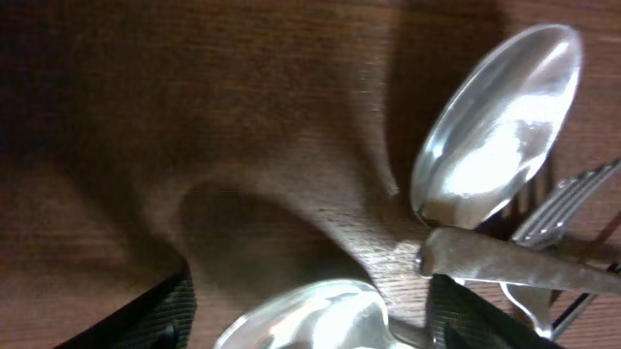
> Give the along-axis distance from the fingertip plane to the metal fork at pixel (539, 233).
2.1cm or so.
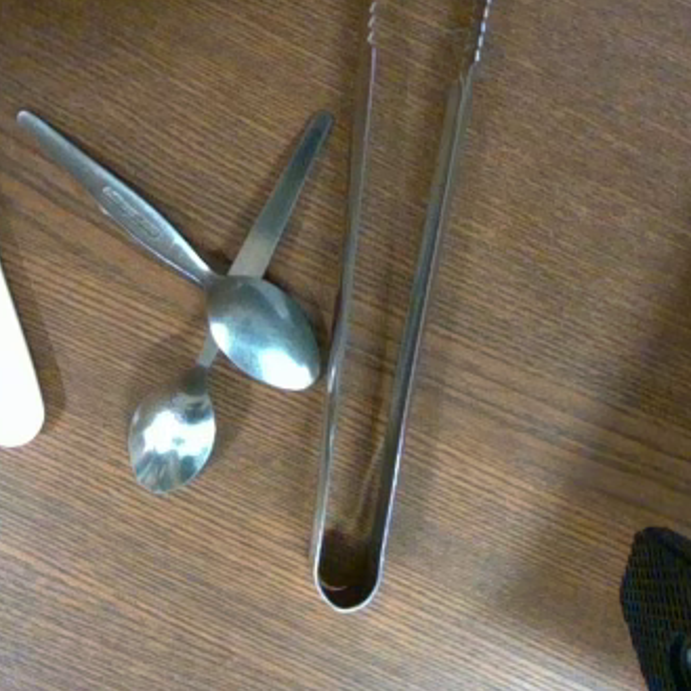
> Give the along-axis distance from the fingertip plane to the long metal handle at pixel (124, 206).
15.3cm or so.
